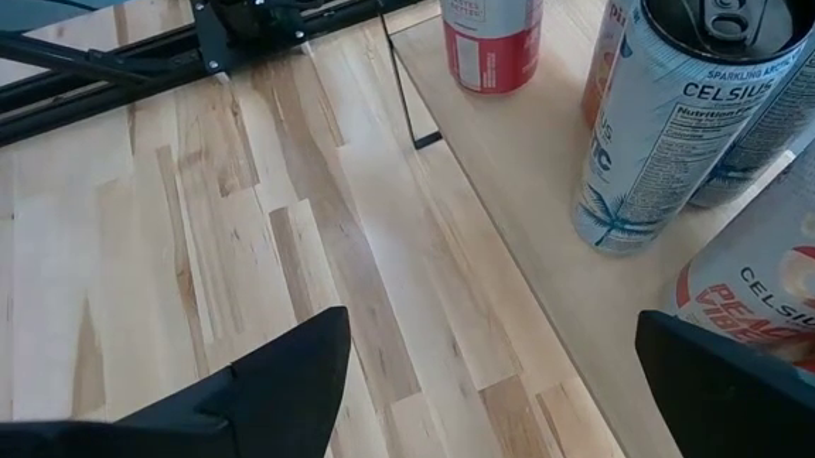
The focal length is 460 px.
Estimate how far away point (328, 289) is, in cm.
44.3
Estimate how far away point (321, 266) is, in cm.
45.3
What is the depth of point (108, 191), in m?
0.51
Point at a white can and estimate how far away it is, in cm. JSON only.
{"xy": [696, 78], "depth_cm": 14.6}
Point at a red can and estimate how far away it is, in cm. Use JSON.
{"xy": [491, 20], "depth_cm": 26.8}
